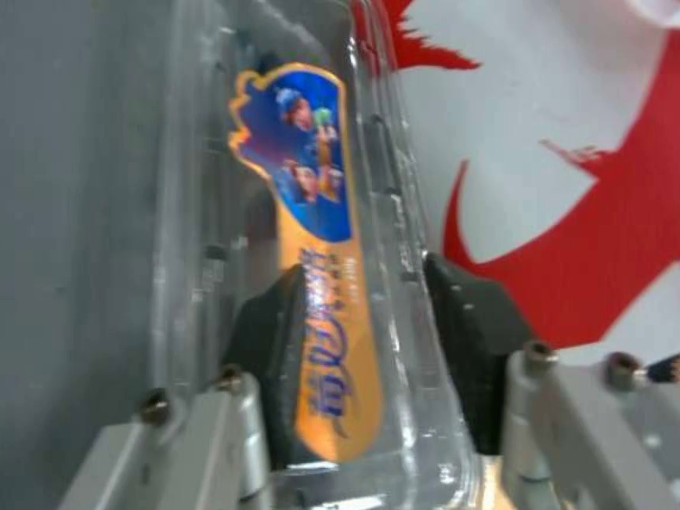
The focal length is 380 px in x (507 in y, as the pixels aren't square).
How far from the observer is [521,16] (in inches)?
9.37

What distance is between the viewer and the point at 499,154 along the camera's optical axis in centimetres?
24.4

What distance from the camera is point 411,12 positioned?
302 millimetres

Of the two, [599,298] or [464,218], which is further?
[464,218]

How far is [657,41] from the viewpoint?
0.619ft

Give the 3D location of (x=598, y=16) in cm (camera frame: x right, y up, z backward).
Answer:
(13.9, 9.6, -20.7)

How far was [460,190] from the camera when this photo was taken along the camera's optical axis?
26.7 cm

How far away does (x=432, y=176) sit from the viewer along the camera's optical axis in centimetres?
28.5

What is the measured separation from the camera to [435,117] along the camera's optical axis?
0.28m

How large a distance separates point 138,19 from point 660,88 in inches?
9.84

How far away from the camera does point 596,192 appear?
8.22 inches

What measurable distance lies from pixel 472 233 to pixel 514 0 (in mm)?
113

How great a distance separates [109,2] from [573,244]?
0.25 metres

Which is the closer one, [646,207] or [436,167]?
[646,207]

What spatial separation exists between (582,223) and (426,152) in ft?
0.36

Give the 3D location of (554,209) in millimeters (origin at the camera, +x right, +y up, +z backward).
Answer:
(125, 20, -224)

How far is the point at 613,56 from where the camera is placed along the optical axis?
201mm

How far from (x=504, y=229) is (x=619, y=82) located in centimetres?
8.2

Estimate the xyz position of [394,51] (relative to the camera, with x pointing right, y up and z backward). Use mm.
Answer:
(44, 124, -312)

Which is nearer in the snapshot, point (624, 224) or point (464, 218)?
point (624, 224)

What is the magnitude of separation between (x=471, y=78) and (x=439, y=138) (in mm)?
36
